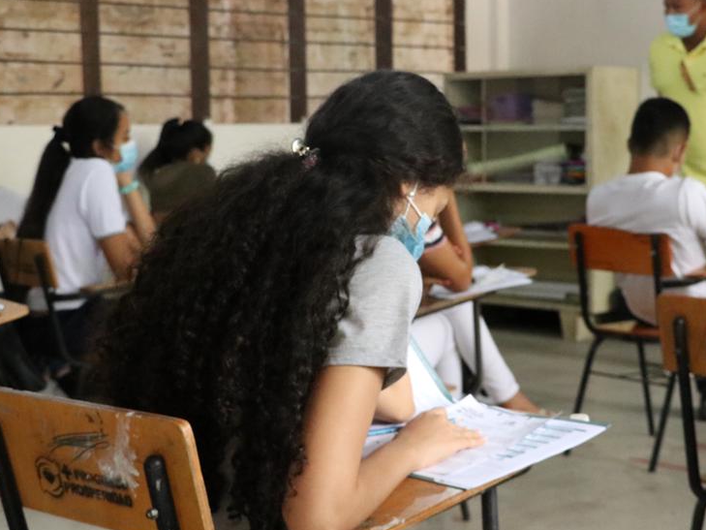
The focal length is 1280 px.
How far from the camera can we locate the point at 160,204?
5.77 meters

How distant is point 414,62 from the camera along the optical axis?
7173 mm

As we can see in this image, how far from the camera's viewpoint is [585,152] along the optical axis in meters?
6.44

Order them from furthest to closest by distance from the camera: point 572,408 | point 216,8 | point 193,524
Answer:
point 216,8, point 572,408, point 193,524

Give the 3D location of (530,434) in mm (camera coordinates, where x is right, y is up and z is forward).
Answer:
(228, -218, 1630)

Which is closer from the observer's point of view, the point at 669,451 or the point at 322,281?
the point at 322,281

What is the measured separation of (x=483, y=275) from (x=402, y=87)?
199 cm

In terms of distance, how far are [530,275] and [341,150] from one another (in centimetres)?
212

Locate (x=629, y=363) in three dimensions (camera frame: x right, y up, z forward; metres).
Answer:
(1.26, -0.45, 5.78)

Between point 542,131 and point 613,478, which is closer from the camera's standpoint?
point 613,478

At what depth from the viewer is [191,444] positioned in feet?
4.31

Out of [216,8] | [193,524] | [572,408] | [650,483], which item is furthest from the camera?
[216,8]

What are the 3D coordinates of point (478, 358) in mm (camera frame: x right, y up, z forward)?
(383, -285, 3868)

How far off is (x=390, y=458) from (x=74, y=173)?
9.45 feet

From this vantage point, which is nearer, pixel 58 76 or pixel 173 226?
pixel 173 226

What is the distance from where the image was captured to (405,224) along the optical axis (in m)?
1.70

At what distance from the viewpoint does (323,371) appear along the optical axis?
1422 mm

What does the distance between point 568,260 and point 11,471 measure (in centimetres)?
557

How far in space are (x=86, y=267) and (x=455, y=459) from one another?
2.85m

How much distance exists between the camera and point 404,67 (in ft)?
23.0

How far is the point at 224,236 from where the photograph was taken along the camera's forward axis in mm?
1476

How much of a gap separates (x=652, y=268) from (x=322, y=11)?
10.6 ft

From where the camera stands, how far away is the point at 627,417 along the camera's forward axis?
4.69 meters
